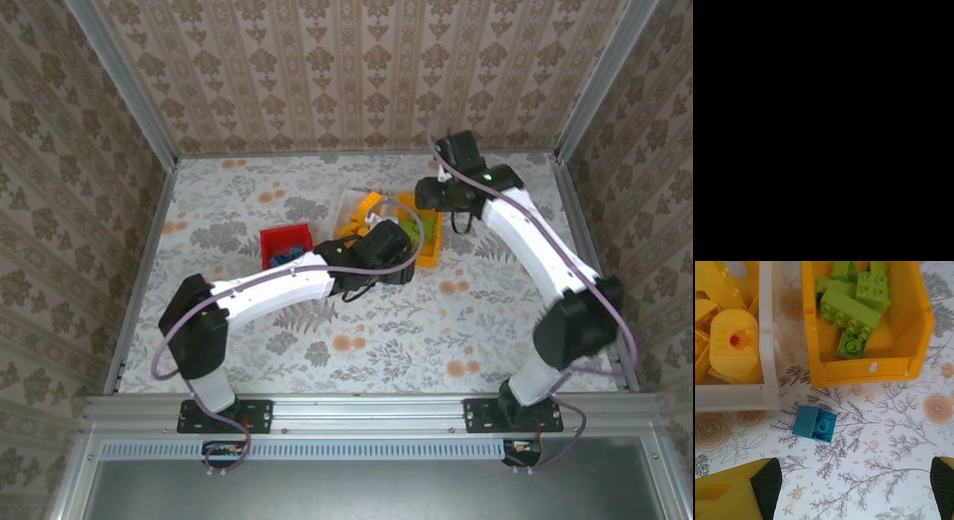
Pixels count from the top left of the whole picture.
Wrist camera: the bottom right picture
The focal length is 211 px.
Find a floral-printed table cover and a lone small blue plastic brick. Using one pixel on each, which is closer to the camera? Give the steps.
Floral-printed table cover: at (904, 439), depth ≈ 24.9 cm
Lone small blue plastic brick: at (815, 423), depth ≈ 20.3 cm
Comparison: 20.3 < 24.9
Closer: lone small blue plastic brick
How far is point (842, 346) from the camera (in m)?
0.25
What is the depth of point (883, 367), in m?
0.22
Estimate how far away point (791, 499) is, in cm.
21.3
